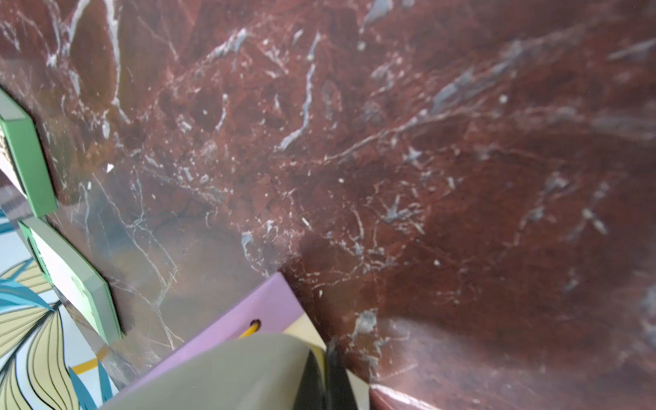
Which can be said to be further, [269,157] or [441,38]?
[269,157]

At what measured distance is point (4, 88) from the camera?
228mm

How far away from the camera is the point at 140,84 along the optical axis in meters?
0.128

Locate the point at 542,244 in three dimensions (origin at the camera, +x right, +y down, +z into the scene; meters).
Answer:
(0.053, 0.009, 0.069)

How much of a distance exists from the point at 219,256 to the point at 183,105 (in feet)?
0.238

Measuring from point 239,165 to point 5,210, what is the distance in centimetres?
58.8

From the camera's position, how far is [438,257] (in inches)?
3.29

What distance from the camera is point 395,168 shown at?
8.1 centimetres

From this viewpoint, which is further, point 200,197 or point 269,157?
point 200,197

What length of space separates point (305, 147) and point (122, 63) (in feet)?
0.355

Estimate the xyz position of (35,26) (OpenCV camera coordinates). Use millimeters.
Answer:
(-177, -101, 161)

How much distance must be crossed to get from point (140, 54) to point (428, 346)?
0.536 ft

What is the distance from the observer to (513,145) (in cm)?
6.4

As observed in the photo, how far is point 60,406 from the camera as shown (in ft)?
1.544

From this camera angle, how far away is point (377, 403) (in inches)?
4.86

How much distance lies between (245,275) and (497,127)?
0.405 ft

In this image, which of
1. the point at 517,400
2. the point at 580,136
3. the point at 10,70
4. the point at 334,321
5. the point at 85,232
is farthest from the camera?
the point at 85,232

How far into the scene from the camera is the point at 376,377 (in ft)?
0.385

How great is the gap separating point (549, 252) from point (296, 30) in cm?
8.8

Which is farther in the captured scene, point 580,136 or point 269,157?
point 269,157

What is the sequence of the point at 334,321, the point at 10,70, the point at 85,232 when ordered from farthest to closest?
the point at 85,232 > the point at 10,70 > the point at 334,321

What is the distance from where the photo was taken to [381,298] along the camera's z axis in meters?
0.100

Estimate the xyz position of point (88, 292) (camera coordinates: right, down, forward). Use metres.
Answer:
(-0.240, 0.082, 0.267)
